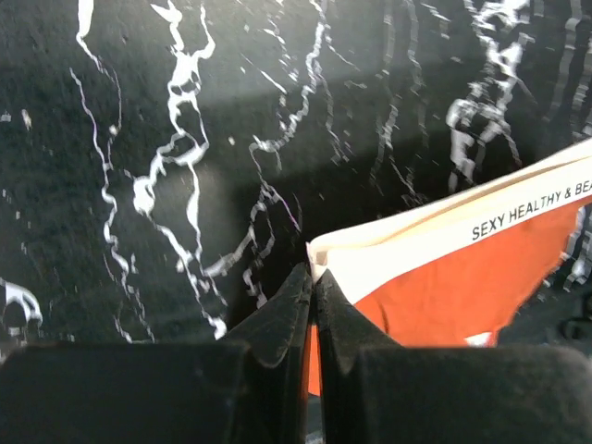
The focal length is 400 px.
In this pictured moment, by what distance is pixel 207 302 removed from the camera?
26.9 centimetres

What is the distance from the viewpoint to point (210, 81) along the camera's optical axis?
0.218 m

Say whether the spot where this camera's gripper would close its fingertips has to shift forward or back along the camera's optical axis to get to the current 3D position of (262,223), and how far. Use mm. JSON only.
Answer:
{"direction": "forward", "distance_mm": 112}

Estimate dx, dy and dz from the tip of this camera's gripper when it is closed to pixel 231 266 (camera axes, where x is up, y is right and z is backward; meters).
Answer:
(-0.010, -0.048, -0.116)

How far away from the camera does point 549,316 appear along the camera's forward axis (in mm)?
426

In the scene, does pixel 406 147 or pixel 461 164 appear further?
pixel 461 164

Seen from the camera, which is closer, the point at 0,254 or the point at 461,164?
the point at 0,254

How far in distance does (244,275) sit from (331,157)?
3.82 inches

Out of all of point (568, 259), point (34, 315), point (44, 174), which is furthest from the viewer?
point (568, 259)

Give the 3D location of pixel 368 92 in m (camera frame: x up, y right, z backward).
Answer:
(0.082, 0.046, -0.251)

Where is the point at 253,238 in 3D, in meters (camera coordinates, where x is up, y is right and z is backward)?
(-0.011, -0.027, -0.263)

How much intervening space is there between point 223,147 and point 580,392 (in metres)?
0.221

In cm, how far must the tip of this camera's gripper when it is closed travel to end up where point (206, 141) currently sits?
11.7

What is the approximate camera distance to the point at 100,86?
20.2cm

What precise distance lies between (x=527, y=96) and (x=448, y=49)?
88mm

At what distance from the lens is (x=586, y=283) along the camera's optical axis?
427 millimetres

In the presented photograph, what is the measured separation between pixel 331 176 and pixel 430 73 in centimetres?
9.5

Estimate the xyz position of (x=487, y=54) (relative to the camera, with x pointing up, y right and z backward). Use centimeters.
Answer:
(11.7, 13.3, -27.0)

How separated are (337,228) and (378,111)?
0.084 metres

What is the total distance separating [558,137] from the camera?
1.064 feet

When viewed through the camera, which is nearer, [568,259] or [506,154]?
[506,154]

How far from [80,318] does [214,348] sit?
24.7cm

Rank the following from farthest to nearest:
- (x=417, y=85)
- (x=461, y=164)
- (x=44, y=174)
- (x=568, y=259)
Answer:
(x=568, y=259), (x=461, y=164), (x=417, y=85), (x=44, y=174)

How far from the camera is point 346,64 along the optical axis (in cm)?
23.9

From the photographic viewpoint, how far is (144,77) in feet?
0.679

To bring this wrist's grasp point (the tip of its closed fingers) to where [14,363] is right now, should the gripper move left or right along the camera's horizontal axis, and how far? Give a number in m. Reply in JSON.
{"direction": "left", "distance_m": 0.030}

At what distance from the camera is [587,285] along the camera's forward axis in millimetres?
430
